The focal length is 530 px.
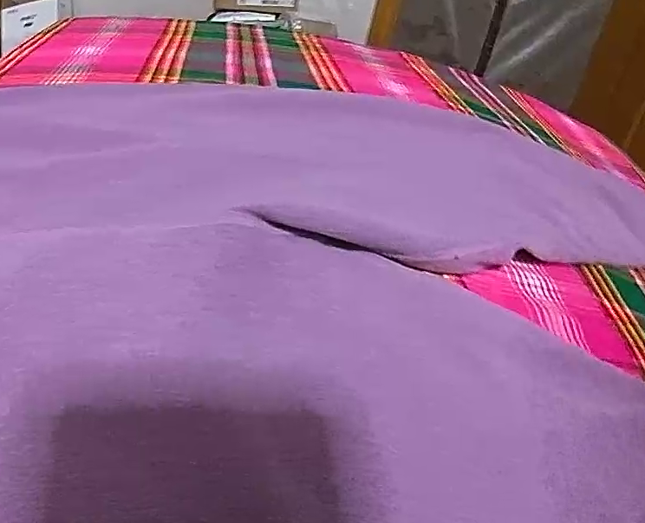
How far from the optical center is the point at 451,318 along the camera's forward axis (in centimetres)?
20.9

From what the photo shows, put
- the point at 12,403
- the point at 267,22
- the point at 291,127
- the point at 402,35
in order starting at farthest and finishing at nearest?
1. the point at 402,35
2. the point at 267,22
3. the point at 291,127
4. the point at 12,403

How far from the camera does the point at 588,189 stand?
0.424 m

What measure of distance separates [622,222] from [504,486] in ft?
1.090

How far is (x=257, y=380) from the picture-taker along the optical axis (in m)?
0.157

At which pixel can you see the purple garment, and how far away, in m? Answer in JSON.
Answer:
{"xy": [218, 344], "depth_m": 0.163}

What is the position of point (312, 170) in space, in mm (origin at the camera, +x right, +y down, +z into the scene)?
(-4, -48, 278)

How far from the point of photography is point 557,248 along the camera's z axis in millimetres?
297

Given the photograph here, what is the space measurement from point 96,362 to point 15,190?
0.115 m

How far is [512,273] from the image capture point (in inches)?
10.60

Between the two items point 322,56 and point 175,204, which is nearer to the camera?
point 175,204

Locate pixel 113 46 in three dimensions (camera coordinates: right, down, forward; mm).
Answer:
(-184, -220, 459)

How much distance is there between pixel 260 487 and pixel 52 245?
0.114 m

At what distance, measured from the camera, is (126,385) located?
0.141 meters

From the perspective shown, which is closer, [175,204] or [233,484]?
[233,484]

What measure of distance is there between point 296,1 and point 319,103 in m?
0.978

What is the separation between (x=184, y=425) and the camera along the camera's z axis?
13.7cm

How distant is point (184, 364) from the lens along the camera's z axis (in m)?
0.153
